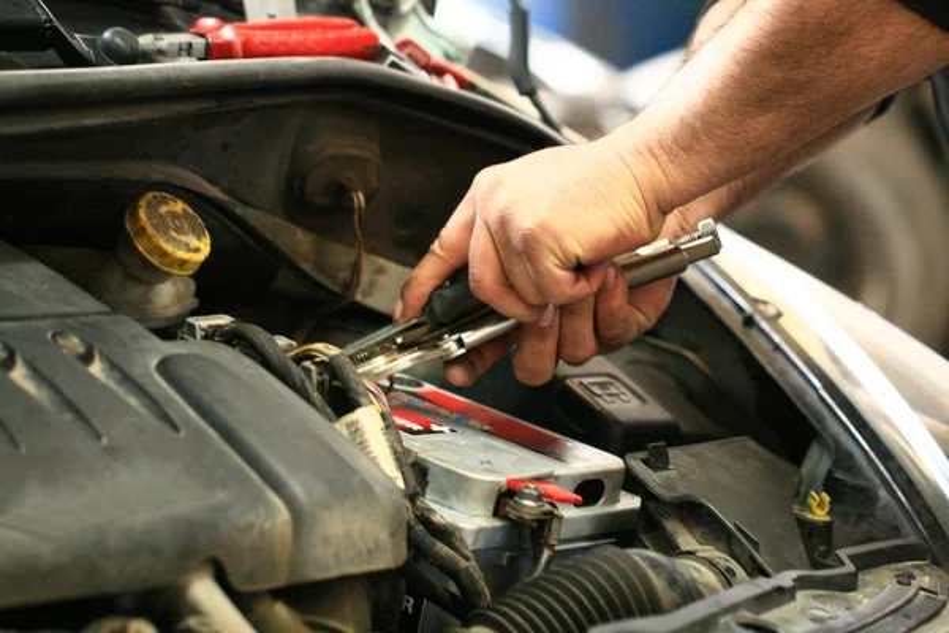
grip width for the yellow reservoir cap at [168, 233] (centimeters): 5
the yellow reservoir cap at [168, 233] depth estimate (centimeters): 95
